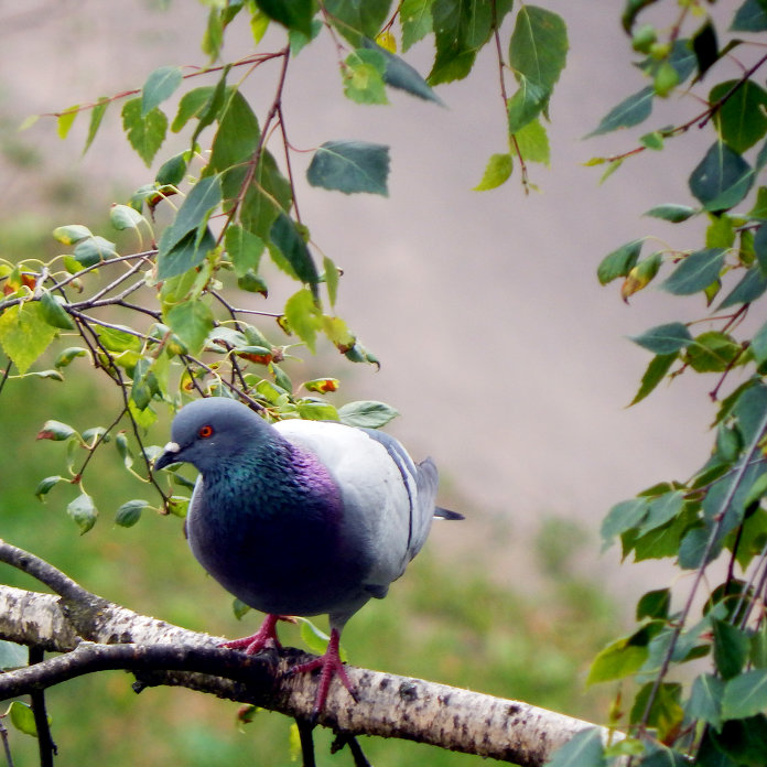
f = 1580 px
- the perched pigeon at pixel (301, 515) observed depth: 82.0 centimetres
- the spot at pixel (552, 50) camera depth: 62.4 centimetres
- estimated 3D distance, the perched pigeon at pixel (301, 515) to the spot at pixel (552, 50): 29.2 centimetres
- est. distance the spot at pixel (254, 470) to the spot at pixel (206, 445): 2.8 centimetres
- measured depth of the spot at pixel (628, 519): 56.4 centimetres
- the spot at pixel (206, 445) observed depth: 82.2 centimetres
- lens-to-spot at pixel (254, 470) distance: 82.0 centimetres
